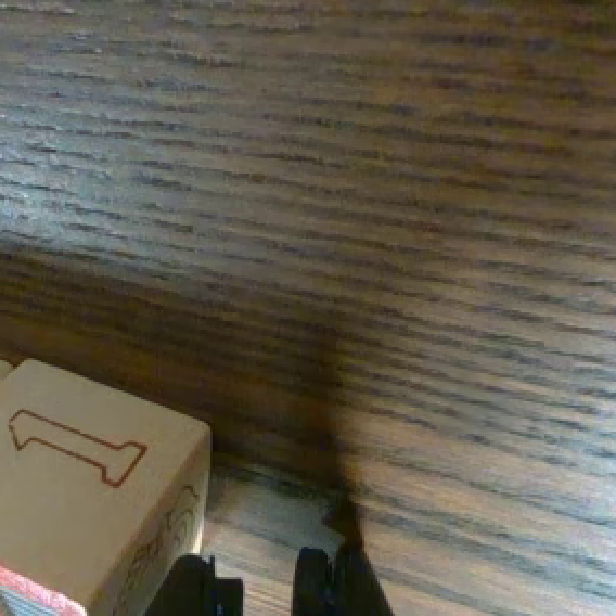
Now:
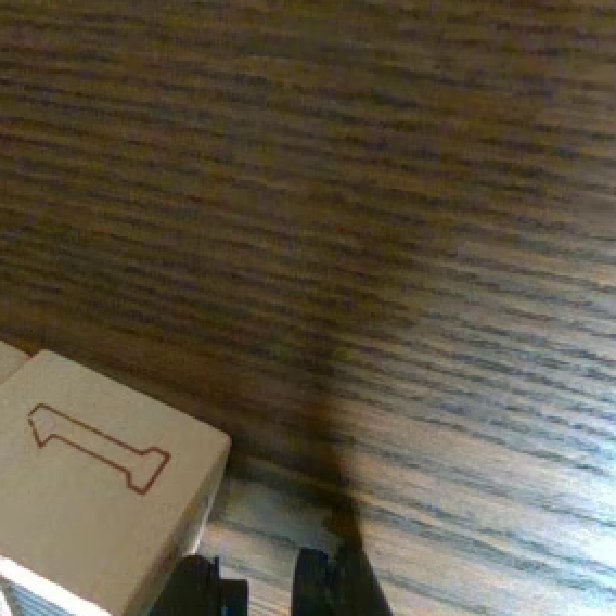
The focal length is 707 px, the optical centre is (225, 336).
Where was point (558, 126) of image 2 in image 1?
on the gripper
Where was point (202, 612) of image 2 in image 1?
on the gripper
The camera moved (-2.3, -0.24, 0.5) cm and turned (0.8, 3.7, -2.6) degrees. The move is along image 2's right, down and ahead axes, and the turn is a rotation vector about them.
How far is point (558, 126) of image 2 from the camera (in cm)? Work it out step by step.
Match in image 1: it moves with the camera, so can't triangulate
Depth by eye ≈ 6.1 cm
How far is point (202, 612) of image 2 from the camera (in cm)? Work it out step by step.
Match in image 1: it moves with the camera, so can't triangulate
Depth by eye ≈ 7.3 cm
